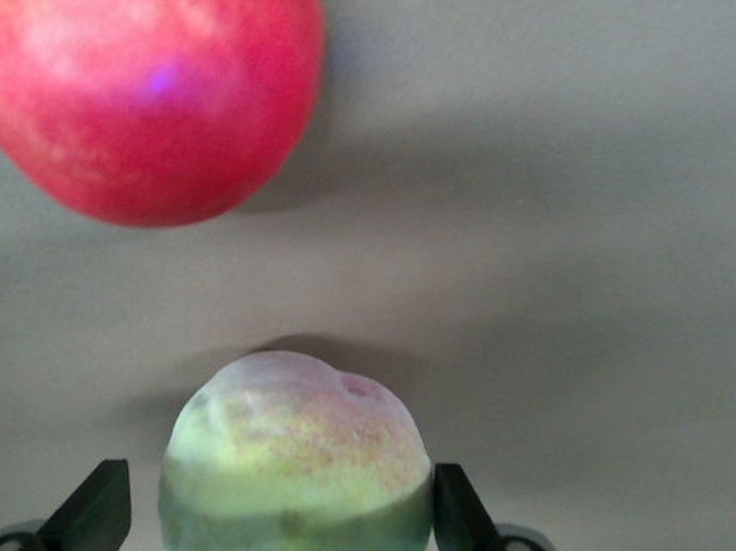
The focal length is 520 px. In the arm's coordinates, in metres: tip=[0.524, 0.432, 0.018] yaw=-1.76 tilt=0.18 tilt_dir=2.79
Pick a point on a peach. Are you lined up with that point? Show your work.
Peach: pixel (295, 471)
Going straight down, the gripper lands at: (286, 475)
Gap right in the image ~ 0.005 m
Gap up in the image ~ 0.025 m
Image right, in the arm's axes = (cos(yaw), sin(yaw)) = (cos(-1.76), sin(-1.76)) = (-0.188, -0.982)
Image up, in the arm's axes = (-sin(yaw), cos(yaw)) = (0.982, -0.188)
Move = gap right * image right + gap up * image up = 0.005 * (-0.188, -0.982) + 0.025 * (0.982, -0.188) = (0.024, -0.010) m
Target = tip + move = (0.524, 0.432) + (0.024, -0.010) = (0.548, 0.422) m
Length of the move = sqrt(0.024**2 + (-0.010)**2) = 0.026 m
Lined up (within 0.02 m)? 0.026 >= 0.02, so no
